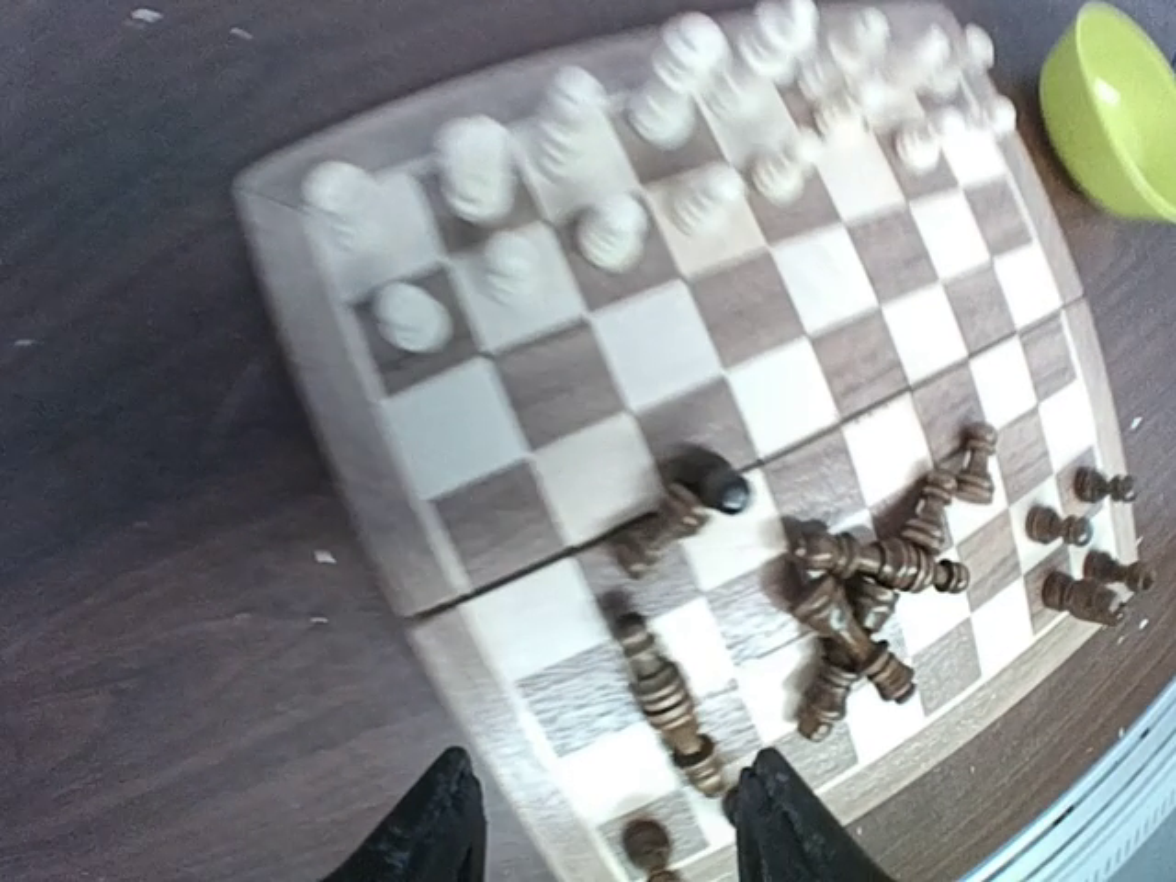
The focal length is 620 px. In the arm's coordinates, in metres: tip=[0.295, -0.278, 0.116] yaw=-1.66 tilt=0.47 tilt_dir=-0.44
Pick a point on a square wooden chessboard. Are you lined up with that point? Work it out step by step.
Square wooden chessboard: pixel (822, 340)
Going straight down, the gripper lands at: (564, 647)
Error right in the image ≈ 0.079 m
Error up in the image ≈ 0.090 m
Image right, in the arm's axes = (cos(yaw), sin(yaw)) = (cos(-1.66), sin(-1.66)) = (-0.089, -0.996)
Image up, in the arm's axes = (-sin(yaw), cos(yaw)) = (0.996, -0.089)
Move = error right × image right + error up × image up = 0.079 × (-0.089, -0.996) + 0.090 × (0.996, -0.089) = (0.083, -0.087) m
Goal = tip + move = (0.295, -0.278) + (0.083, -0.087) = (0.378, -0.365) m
Distance to move = √(0.083² + (-0.087)²) = 0.120 m
Lined up (within 0.02 m)? 0.120 ≥ 0.02, so no
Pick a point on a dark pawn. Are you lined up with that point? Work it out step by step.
Dark pawn: pixel (1048, 524)
Going straight down, the gripper lands at: (564, 647)
Error right in the image ≈ 0.179 m
Error up in the image ≈ 0.030 m
Image right, in the arm's axes = (cos(yaw), sin(yaw)) = (cos(-1.66), sin(-1.66)) = (-0.089, -0.996)
Image up, in the arm's axes = (-sin(yaw), cos(yaw)) = (0.996, -0.089)
Move = error right × image right + error up × image up = 0.179 × (-0.089, -0.996) + 0.030 × (0.996, -0.089) = (0.014, -0.181) m
Goal = tip + move = (0.295, -0.278) + (0.014, -0.181) = (0.309, -0.459) m
Distance to move = √(0.014² + (-0.181)²) = 0.182 m
Lined up (within 0.02 m)? 0.182 ≥ 0.02, so no
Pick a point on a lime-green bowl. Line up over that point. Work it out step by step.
Lime-green bowl: pixel (1099, 133)
Going straight down, the gripper lands at: (564, 647)
Error right in the image ≈ 0.223 m
Error up in the image ≈ 0.196 m
Image right, in the arm's axes = (cos(yaw), sin(yaw)) = (cos(-1.66), sin(-1.66)) = (-0.089, -0.996)
Image up, in the arm's axes = (-sin(yaw), cos(yaw)) = (0.996, -0.089)
Move = error right × image right + error up × image up = 0.223 × (-0.089, -0.996) + 0.196 × (0.996, -0.089) = (0.175, -0.240) m
Goal = tip + move = (0.295, -0.278) + (0.175, -0.240) = (0.470, -0.518) m
Distance to move = √(0.175² + (-0.240)²) = 0.297 m
Lined up before moving (within 0.02 m)? 0.297 ≥ 0.02, so no
